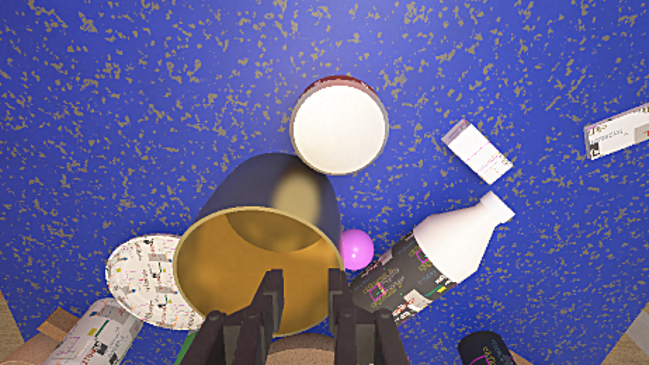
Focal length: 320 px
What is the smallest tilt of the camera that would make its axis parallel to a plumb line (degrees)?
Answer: roughly 27°
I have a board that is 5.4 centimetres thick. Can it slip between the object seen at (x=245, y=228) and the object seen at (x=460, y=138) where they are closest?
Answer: yes
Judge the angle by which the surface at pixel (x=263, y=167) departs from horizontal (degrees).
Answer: roughly 87°
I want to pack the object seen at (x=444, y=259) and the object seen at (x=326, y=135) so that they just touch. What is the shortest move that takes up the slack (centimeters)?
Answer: roughly 8.7 centimetres
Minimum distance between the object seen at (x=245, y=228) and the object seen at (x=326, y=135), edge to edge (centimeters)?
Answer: roughly 0.5 centimetres
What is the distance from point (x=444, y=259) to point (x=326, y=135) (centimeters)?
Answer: roughly 15.6 centimetres
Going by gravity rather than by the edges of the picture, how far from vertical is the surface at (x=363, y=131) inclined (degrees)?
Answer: roughly 90°
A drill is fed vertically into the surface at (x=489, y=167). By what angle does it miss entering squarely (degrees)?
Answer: roughly 0°
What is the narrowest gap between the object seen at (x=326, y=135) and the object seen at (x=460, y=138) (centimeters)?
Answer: roughly 5.8 centimetres
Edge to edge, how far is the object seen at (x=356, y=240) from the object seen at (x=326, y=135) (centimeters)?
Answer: roughly 7.2 centimetres
